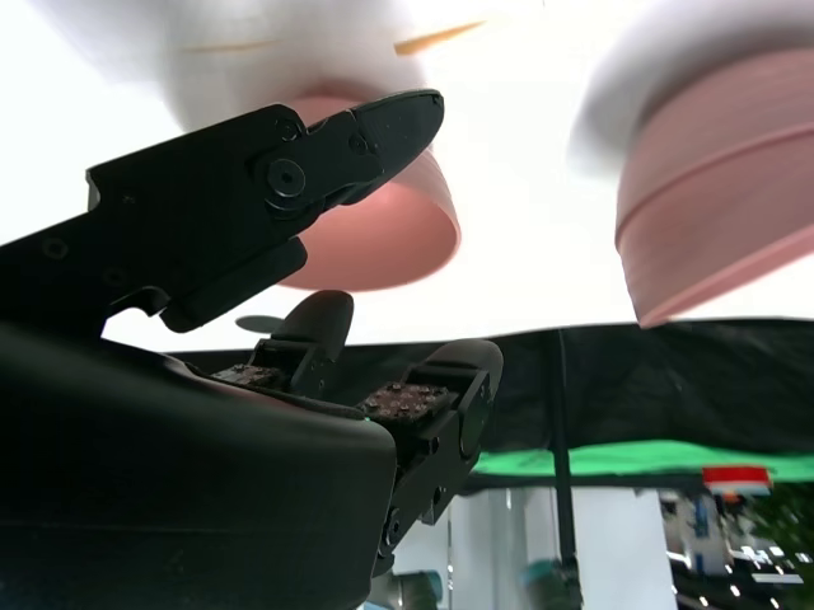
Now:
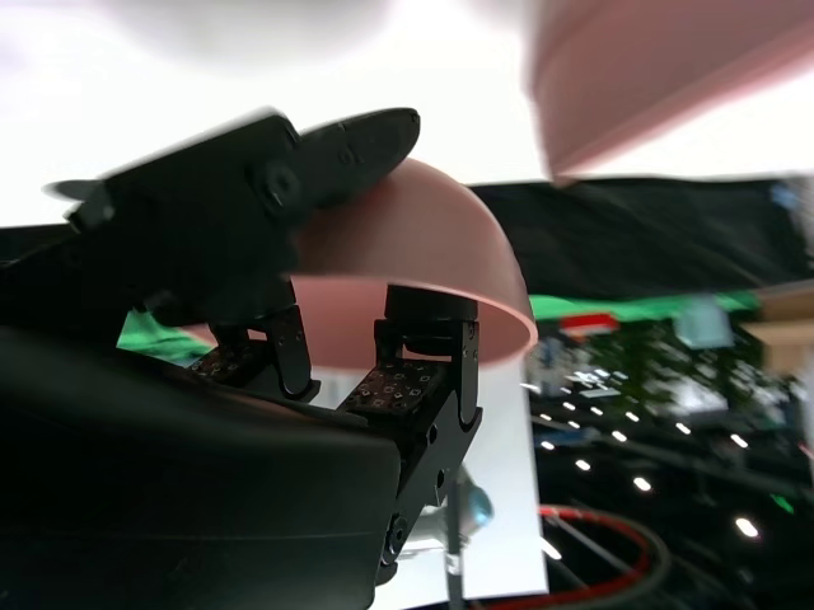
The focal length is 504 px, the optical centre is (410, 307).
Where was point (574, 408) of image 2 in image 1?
[740, 594]
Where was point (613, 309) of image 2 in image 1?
[767, 463]
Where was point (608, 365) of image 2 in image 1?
[779, 539]
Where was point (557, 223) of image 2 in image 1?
[687, 363]
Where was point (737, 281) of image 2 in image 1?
out of view
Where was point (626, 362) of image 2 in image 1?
[804, 538]
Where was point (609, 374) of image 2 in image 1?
[784, 553]
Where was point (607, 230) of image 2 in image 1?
[746, 373]
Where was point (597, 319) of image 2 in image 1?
[748, 474]
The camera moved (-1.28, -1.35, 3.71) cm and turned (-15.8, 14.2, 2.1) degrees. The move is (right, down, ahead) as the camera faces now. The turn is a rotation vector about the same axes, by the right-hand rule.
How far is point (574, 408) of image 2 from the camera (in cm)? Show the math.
Same point in image 1: (740, 594)
Lens distortion: small
With the camera's turn undone = (740, 594) rotated by (15.8, -14.2, -2.1) degrees = (567, 403)
Shift in x = 567 - 574 = -7 px, too small to triangulate
Estimated depth ≈ 488.0 cm
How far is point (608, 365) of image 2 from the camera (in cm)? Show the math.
Same point in image 1: (779, 539)
Lens distortion: small
With the camera's turn undone = (779, 539) rotated by (15.8, -14.2, -2.1) degrees = (600, 359)
Shift in x = 600 - 608 = -8 px, too small to triangulate
Estimated depth ≈ 389.0 cm
